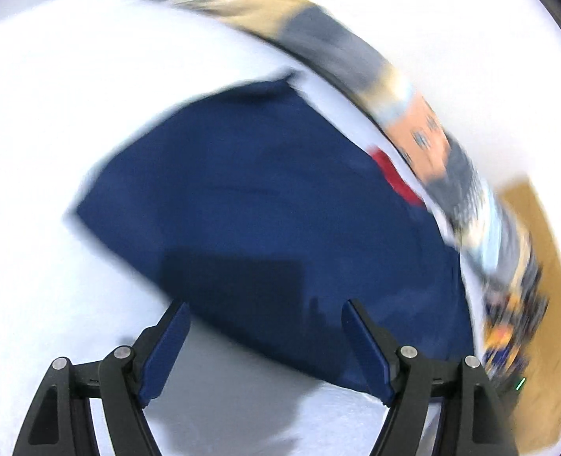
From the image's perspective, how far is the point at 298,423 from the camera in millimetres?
149

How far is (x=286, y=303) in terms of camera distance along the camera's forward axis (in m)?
0.180

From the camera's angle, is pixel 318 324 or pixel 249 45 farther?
pixel 249 45

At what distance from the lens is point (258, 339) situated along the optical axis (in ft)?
0.530

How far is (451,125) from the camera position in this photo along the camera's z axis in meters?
0.768

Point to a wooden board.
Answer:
(544, 288)

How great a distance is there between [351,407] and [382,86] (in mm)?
529

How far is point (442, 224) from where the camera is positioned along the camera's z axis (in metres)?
0.512

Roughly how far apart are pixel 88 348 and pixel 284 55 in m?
0.548

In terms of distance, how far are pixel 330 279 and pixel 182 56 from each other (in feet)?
1.135

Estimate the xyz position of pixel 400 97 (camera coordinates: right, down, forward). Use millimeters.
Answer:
(254, -276, 413)

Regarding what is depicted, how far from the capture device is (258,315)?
16.6 centimetres

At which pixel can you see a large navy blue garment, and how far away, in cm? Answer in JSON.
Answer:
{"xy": [277, 217], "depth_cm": 20.1}

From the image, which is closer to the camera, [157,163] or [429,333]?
[157,163]

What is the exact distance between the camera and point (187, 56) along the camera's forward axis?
26.5 centimetres

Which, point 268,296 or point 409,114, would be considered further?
point 409,114

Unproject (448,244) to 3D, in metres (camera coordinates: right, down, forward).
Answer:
(0.331, 0.027, 0.393)

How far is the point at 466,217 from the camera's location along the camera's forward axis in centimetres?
49.6

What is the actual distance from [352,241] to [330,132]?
0.159 metres

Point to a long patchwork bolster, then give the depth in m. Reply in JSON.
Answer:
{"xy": [415, 110], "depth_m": 0.429}
